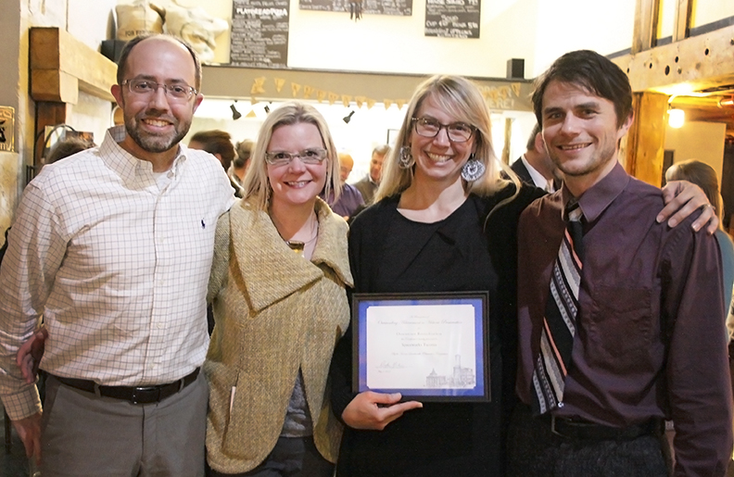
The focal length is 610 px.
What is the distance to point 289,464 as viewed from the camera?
6.14 feet

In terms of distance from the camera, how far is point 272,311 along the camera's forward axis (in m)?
1.83

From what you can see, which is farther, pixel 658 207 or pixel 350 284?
pixel 350 284

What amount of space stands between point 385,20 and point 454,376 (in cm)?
710

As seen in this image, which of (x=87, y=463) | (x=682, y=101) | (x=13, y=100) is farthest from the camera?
(x=682, y=101)

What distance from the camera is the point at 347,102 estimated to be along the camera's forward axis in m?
7.56

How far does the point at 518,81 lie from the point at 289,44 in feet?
9.98

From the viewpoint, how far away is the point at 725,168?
11289 mm

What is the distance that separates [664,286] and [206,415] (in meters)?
1.41

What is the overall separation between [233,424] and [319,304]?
445 mm

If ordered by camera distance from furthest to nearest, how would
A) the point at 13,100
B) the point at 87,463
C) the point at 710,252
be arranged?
the point at 13,100 → the point at 87,463 → the point at 710,252

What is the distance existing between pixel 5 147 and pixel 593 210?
12.7 ft

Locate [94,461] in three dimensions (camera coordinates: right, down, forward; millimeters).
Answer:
(-793, 649, 1760)

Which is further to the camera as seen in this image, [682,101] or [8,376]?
[682,101]

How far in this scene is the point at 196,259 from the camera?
187cm

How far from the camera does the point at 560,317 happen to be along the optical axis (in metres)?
1.66

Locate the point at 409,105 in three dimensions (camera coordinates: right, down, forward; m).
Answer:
(0.14, -0.45, 2.06)

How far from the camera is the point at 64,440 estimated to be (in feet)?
5.84

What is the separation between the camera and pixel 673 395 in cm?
153

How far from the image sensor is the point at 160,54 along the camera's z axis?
188cm

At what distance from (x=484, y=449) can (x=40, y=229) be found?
147 cm

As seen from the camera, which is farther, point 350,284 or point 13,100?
point 13,100

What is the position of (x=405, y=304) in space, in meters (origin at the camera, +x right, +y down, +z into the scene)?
(0.11, 0.19, 1.75)
